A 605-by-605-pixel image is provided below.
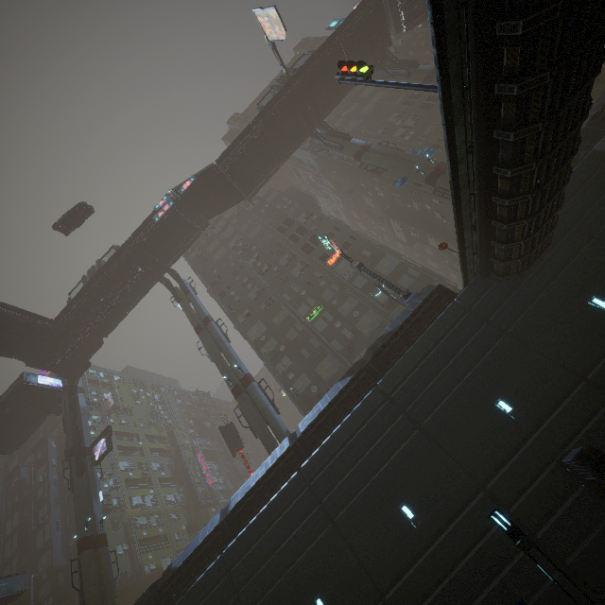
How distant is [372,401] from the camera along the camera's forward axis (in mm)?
15562

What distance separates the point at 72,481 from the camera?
28.0m

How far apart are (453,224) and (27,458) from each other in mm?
70092

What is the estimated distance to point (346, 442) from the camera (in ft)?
50.8

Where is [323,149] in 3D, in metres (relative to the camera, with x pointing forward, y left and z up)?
(34.81, -2.45, 17.57)

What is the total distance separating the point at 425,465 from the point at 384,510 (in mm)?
2745

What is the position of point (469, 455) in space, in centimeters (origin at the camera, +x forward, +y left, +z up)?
(1292, -713, -652)

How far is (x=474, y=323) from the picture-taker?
14.9m

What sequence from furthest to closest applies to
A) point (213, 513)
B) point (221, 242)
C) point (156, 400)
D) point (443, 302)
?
point (156, 400) > point (213, 513) > point (221, 242) > point (443, 302)

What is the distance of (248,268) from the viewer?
4250 cm

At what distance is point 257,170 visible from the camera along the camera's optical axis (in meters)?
33.7

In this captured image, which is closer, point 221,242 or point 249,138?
point 249,138

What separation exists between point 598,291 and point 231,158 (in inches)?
1222

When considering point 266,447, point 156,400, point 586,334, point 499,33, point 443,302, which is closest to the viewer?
point 499,33

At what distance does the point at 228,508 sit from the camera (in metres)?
18.0

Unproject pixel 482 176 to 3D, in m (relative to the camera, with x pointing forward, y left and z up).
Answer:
(10.13, -6.03, 4.23)

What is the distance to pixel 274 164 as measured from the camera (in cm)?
3444

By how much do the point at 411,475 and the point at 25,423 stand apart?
45.5 metres

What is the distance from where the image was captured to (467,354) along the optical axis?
47.4ft

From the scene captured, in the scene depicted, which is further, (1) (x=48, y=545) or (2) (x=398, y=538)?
(1) (x=48, y=545)

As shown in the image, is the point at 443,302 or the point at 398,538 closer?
the point at 398,538

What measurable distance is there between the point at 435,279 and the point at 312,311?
40.6 ft

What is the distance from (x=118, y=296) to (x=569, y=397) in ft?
128
